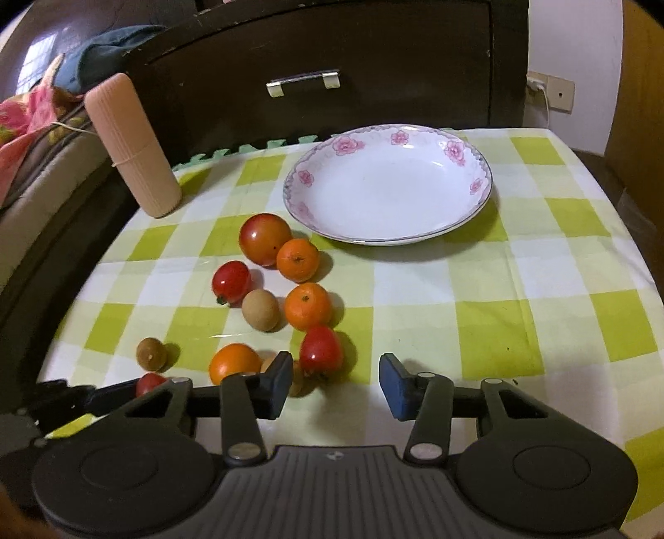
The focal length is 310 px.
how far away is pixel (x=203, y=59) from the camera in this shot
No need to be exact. About 0.30 m.
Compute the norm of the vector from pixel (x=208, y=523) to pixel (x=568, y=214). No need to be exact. About 0.32 m.
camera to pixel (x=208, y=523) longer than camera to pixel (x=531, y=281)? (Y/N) N.
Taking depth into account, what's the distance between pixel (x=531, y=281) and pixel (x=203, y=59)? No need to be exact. About 0.45 m.
